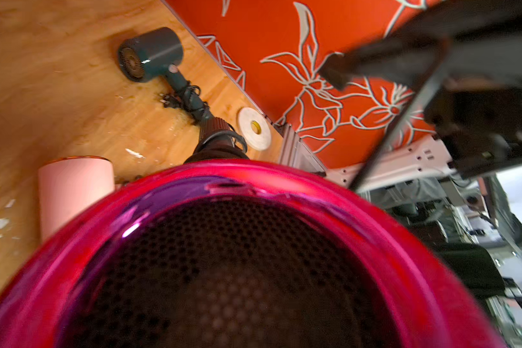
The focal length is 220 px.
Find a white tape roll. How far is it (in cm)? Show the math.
Position in the image: (254, 127)
Opposite edges: (242, 108), (266, 148)
Span in the image = √((266 - 242)² + (148 - 108)²) = 47 px
Real span ≈ 12.7 cm
Depth = focal length × real span / span in the image = 220 × 12.7 / 47 = 59.4 cm
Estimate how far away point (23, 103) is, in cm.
29.6
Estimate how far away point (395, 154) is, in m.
0.38
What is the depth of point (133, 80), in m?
0.41
